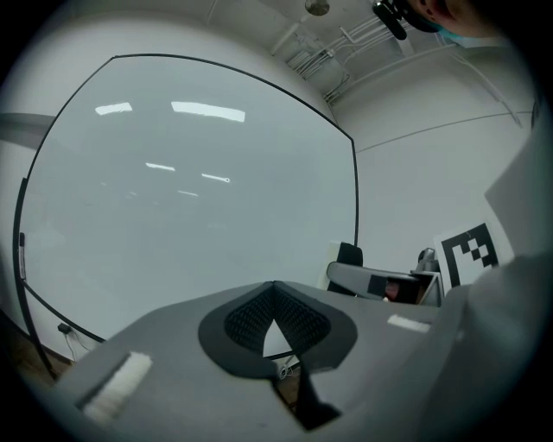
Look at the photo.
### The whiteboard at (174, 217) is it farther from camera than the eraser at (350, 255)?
Yes.

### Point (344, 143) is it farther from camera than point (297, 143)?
Yes.

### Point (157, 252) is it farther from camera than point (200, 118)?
No.

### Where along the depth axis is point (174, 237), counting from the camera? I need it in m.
0.208

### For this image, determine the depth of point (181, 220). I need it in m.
0.217

